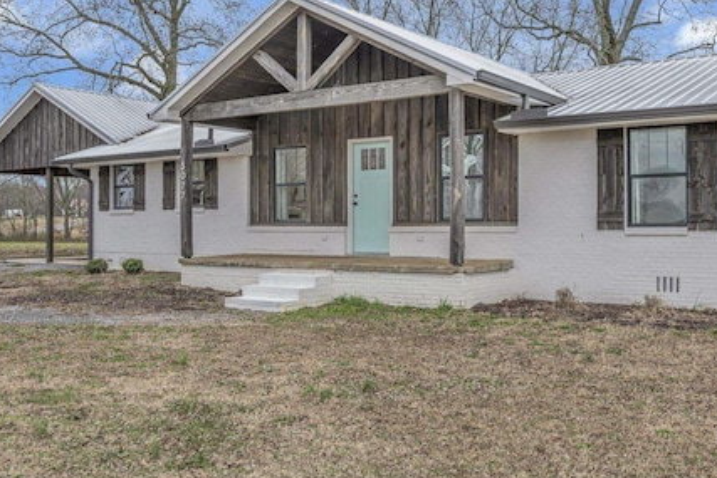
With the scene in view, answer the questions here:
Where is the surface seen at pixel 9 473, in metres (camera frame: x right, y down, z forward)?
(-1.74, 1.18, 3.73)

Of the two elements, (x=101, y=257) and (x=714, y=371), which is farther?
(x=101, y=257)

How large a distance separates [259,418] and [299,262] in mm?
6333

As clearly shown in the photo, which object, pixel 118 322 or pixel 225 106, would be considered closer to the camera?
pixel 118 322

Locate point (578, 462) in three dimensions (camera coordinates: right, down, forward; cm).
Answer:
(115, 117, 365)

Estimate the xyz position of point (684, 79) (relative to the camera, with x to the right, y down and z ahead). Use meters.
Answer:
(4.77, -2.33, 9.99)

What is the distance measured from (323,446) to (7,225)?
134 ft

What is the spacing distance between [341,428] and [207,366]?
211 centimetres

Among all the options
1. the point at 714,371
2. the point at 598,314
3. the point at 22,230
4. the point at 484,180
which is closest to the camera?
the point at 714,371

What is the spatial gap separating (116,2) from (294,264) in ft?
61.4

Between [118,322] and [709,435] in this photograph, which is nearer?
[709,435]

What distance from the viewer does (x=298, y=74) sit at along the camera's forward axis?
10531 millimetres

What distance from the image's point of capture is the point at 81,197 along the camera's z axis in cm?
3872

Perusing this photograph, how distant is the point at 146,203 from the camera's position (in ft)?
53.7

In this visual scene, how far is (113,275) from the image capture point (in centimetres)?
1518

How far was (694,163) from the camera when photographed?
8.86m

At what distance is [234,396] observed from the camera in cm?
506

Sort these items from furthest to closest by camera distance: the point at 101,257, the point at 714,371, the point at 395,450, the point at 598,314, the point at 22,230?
the point at 22,230, the point at 101,257, the point at 598,314, the point at 714,371, the point at 395,450

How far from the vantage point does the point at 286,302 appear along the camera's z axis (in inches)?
379

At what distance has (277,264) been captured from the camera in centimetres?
1087

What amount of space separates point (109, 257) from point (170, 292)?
240 inches

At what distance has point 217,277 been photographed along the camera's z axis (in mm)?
11759

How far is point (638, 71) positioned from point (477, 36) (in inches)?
599
